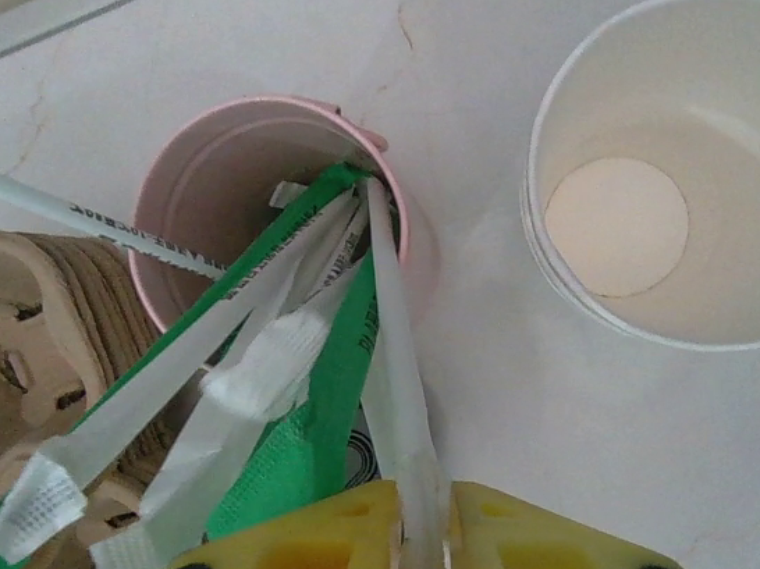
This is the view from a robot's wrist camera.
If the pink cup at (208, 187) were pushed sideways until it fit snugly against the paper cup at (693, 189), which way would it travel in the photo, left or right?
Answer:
Right.
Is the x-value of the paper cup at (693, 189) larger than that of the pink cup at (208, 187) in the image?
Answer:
Yes.
